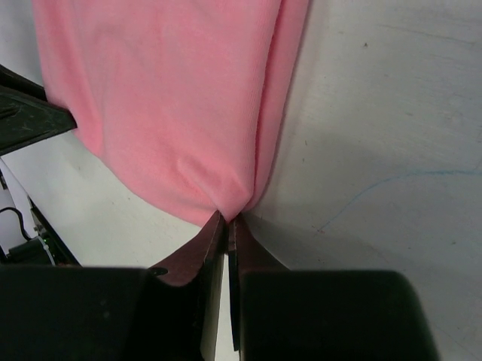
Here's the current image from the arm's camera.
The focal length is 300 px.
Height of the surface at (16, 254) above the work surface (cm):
6.0
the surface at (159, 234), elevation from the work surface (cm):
0.0
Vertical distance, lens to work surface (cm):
9.2
